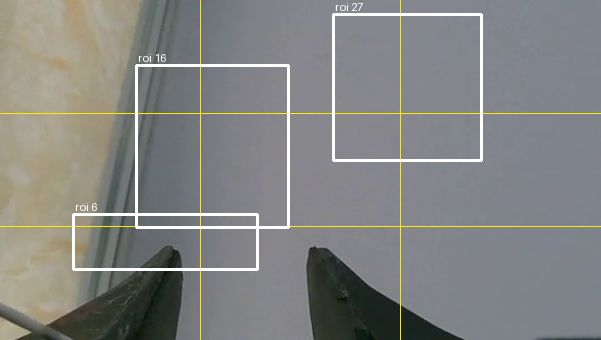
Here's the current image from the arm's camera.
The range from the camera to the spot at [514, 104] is thirty-two centimetres.
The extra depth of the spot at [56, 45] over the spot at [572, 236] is five centimetres.
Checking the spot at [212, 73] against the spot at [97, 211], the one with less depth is the spot at [97, 211].
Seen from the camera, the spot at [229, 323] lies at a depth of thirty-seven centimetres.
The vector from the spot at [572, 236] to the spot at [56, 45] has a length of thirty-five centimetres.
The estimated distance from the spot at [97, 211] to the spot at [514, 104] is thirty centimetres.
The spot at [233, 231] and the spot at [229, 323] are seven centimetres apart.
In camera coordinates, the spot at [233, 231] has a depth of thirty-nine centimetres.
